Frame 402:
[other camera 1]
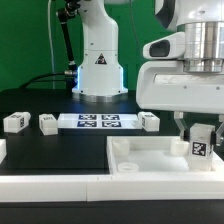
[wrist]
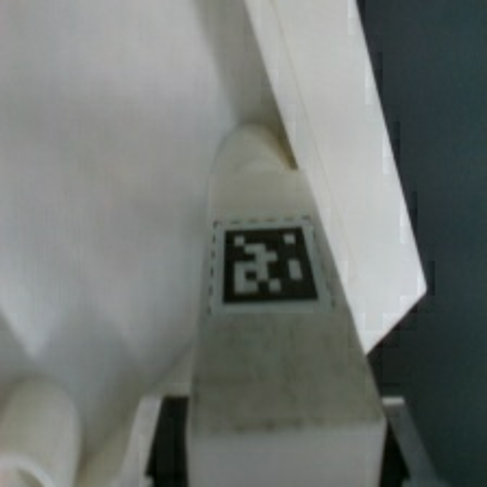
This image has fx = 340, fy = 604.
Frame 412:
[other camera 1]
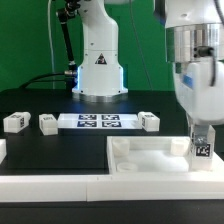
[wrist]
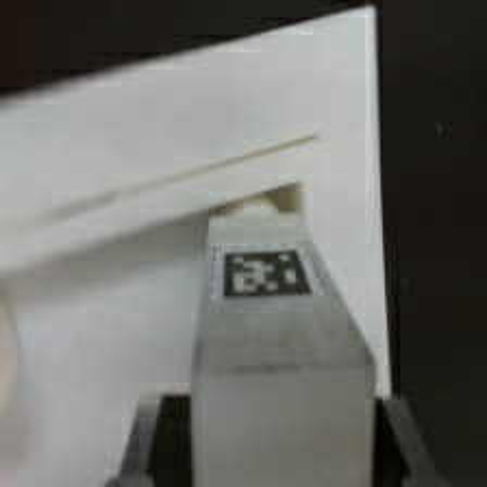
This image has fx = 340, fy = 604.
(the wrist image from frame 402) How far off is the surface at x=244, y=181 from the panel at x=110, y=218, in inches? Looks like 2.5 in.
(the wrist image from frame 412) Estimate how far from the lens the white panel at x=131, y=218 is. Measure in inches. Depth: 4.4 in.
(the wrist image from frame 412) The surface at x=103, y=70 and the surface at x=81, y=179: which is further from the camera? The surface at x=103, y=70, I'd say.
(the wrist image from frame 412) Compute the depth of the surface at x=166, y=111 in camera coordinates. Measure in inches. About 4.3 in.
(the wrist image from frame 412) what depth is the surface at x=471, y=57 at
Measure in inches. Depth: 5.6 in.
